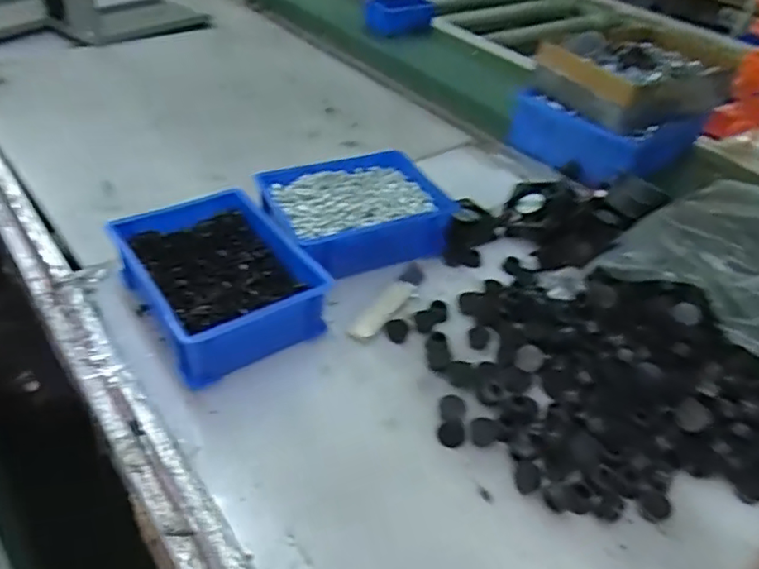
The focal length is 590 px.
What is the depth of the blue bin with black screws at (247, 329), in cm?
58.3
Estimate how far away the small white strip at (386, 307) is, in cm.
61.6
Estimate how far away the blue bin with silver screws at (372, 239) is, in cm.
70.0
